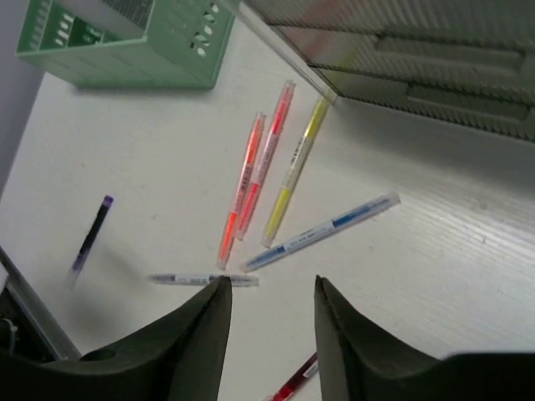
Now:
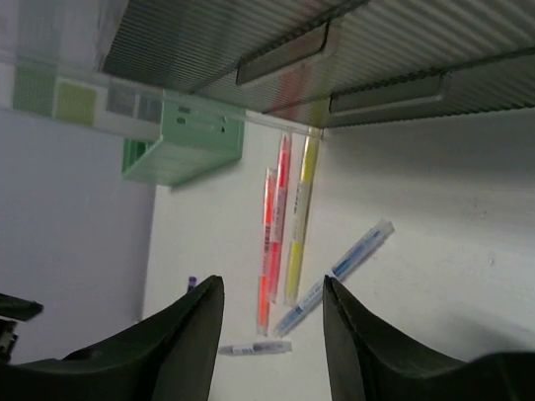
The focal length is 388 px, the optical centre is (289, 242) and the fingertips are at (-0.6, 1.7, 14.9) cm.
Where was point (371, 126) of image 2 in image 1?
[393, 111]
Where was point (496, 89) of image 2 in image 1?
out of view
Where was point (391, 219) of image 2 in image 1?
[399, 193]
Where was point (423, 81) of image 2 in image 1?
[509, 106]
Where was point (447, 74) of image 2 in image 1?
[531, 109]
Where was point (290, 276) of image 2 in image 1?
[273, 219]
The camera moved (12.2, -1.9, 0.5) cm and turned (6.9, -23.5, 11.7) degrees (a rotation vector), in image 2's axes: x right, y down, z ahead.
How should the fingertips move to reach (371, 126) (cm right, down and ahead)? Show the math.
Match in image 1: (393, 111)
Lens distortion: small
Corrected for the turn = (393, 111) rotated by (-6.9, 23.5, -11.7) degrees = (555, 101)
Parallax in x = 555 - 371 = 184 px
Pixels from centre = 555 - 289 = 266 px
Depth = (focal length * move right - pixels from centre * move ahead) / parallax = (388 * 12.2 - 266 * 0.5) / 184 = (4733.6 - 133) / 184 = 4600.6 / 184 = 25.0 cm
Right of the camera = (x - centre x) * depth / focal length = (371 - 289) * 25.0 / 388 = 5.3 cm
Down from the camera = (y - centre y) * depth / focal length = (126 - 242) * 25.0 / 388 = -7.5 cm
From the fingertips = (right, down, depth) - fingertips = (5.3, -7.5, 25.0) - (-0.6, 1.7, 14.9) = (5.9, -9.2, 10.1) cm
Between the fingers? no
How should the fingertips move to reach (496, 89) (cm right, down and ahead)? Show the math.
Match in image 1: out of view, so can't triangulate
Depth by eye: about 14.6 cm
Right of the camera: about 7.9 cm
Down from the camera: about -5.9 cm
From the fingertips = (right, down, depth) - fingertips = (7.9, -5.9, 14.6) - (-0.6, 1.7, 14.9) = (8.5, -7.6, -0.3) cm
Between the fingers? no
